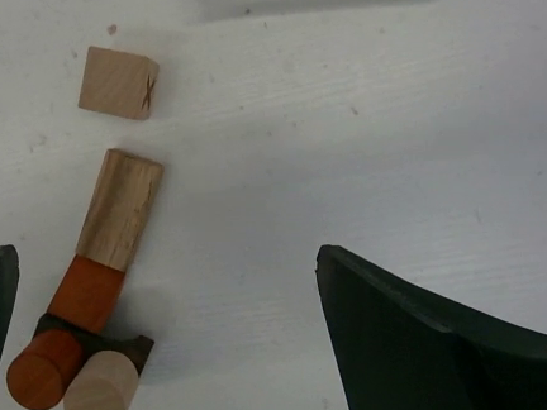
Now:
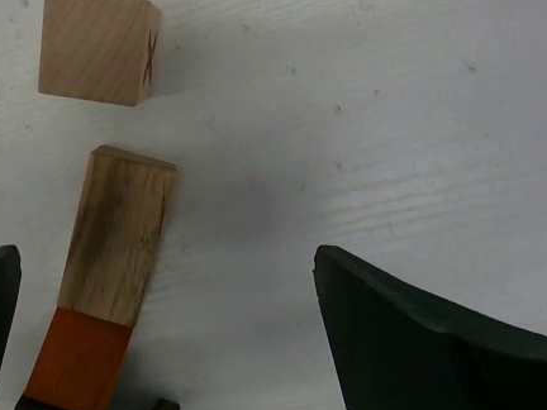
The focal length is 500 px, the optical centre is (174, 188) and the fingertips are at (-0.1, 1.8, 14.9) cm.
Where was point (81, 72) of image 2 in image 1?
[105, 97]
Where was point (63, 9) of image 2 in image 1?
[98, 60]
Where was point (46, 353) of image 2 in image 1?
[64, 285]
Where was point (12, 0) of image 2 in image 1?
[67, 53]
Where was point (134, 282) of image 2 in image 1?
[127, 240]
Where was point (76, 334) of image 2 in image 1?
[86, 273]
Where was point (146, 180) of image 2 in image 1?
[140, 170]
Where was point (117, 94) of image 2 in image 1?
[125, 111]
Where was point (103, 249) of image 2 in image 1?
[108, 216]
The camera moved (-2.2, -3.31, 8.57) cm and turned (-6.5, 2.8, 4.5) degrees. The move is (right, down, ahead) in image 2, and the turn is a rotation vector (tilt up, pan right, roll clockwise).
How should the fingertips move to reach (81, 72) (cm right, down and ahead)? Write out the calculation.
In image 1: (105, 97)
Lens distortion: small
With the camera's turn undone = (105, 97) rotated by (6.5, -2.8, -4.5) degrees = (68, 43)
Parallax in y = 43 - 72 = -29 px
Pixels from centre = 43 - 188 = -145 px
Depth = (focal length × move down - pixels from centre × move ahead) / parallax = (500 × (-3.31) - (-145) × 8.57) / (-29) = (-1655 - (-1242.65)) / (-29) = -412.35 / (-29) = 14.2 cm
Right of the camera = (x - centre x) × depth / focal length = (81 - 174) × 14.2 / 500 = -2.6 cm
Down from the camera = (y - centre y) × depth / focal length = (72 - 188) × 14.2 / 500 = -3.3 cm
Offset = (right, down, depth) - fingertips = (-2.6, -3.3, 14.2) - (-0.1, 1.8, 14.9) = (-2.5, -5.1, -0.7) cm
If I closed now, would that point be between the fingertips? no
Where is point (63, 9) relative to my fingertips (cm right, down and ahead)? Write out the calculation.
In image 1: (98, 60)
Lens distortion: small
With the camera's turn undone = (98, 60) rotated by (6.5, -2.8, -4.5) degrees = (57, 4)
Parallax in x = 57 - 63 = -6 px, too small to triangulate
Depth by eye ≈ 13.8 cm
Right of the camera = (x - centre x) × depth / focal length = (63 - 174) × 13.8 / 500 = -3.1 cm
Down from the camera = (y - centre y) × depth / focal length = (9 - 188) × 13.8 / 500 = -4.9 cm
Offset = (right, down, depth) - fingertips = (-3.1, -4.9, 13.8) - (-0.1, 1.8, 14.9) = (-3.0, -6.7, -1.1) cm
If I closed now, would that point be between the fingertips? no
